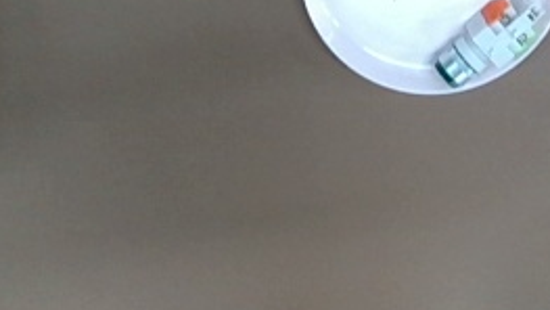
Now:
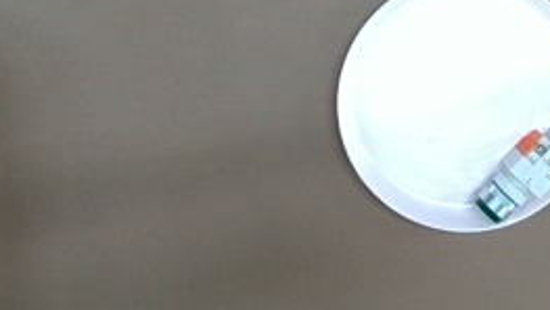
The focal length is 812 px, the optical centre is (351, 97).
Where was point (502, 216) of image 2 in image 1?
[460, 82]
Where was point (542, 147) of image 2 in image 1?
[507, 18]
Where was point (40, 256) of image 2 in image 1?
out of view
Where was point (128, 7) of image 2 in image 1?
out of view
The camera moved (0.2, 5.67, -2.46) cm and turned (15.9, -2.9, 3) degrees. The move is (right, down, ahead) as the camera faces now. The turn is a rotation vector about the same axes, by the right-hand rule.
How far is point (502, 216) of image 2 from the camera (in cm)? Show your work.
In image 1: (460, 82)
Lens distortion: small
Without the rotation = (460, 82) rotated by (-15.9, 2.9, -3) degrees = (512, 306)
Shift in y = 306 - 216 = 90 px
Pixels from centre = 306 - 97 = 209 px
Depth = (focal length · move down - pixels from centre · move ahead) / shift = (812 · 5.67 - 209 · (-2.46)) / 90 = (4604.04 - (-514.14)) / 90 = 5118.18 / 90 = 56.9 cm
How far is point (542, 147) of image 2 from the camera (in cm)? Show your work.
In image 1: (507, 18)
Lens distortion: small
Without the rotation = (507, 18) rotated by (-15.9, 2.9, -3) degrees = (554, 236)
Shift in y = 236 - 147 = 89 px
Pixels from centre = 236 - 97 = 139 px
Depth = (focal length · move down - pixels from centre · move ahead) / shift = (812 · 5.67 - 139 · (-2.46)) / 89 = (4604.04 - (-341.94)) / 89 = 4945.98 / 89 = 55.6 cm
